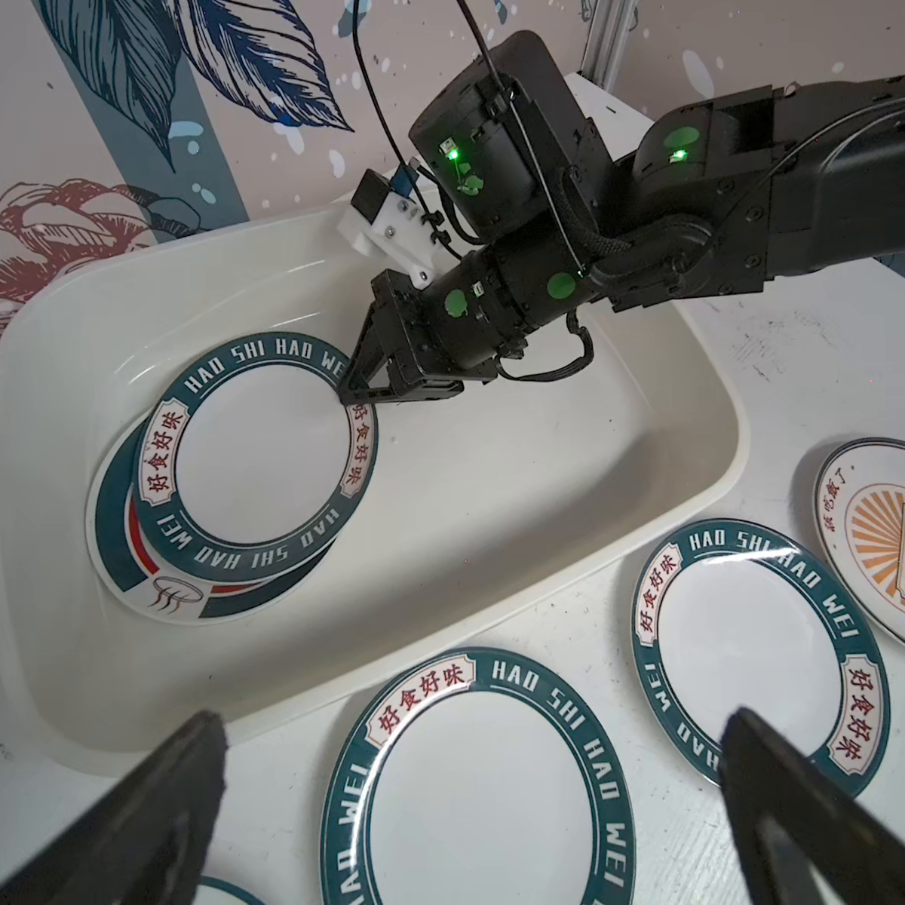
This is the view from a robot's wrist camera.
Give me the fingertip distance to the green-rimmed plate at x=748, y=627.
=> 36 cm
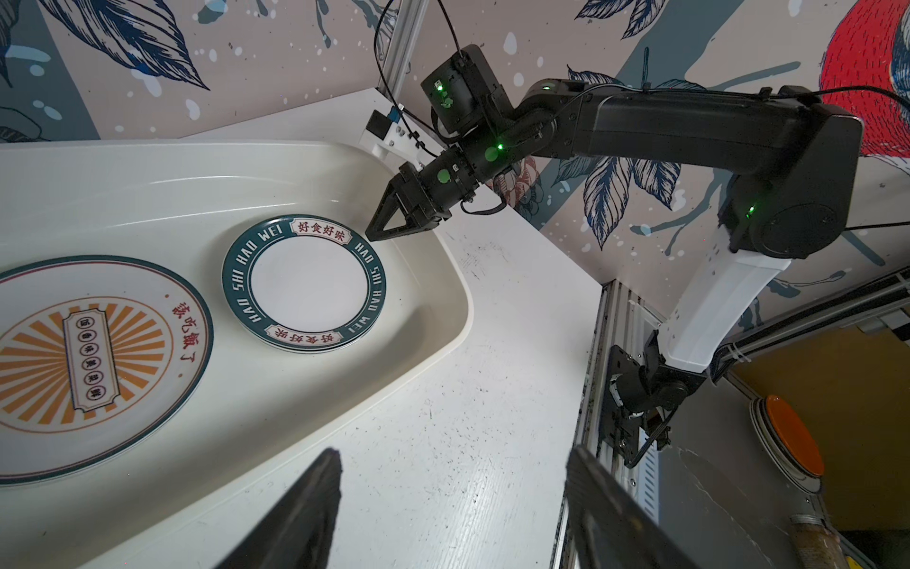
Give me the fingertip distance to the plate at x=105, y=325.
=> 37 cm
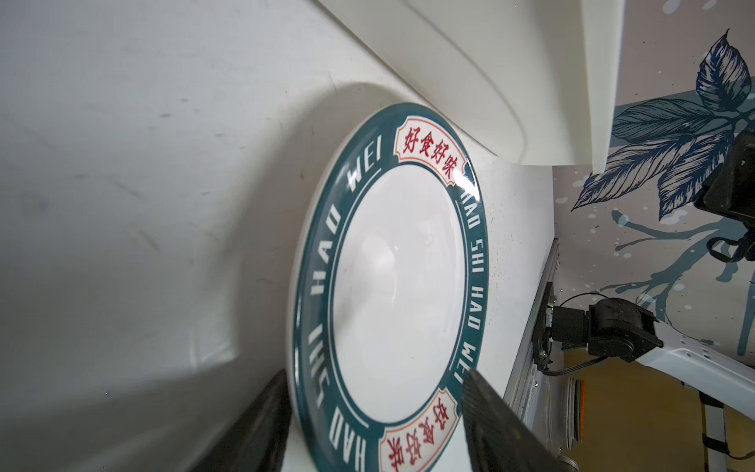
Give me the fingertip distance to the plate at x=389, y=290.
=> 5 cm
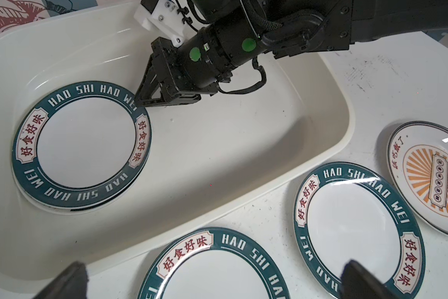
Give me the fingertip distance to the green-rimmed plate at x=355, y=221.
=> 35 cm
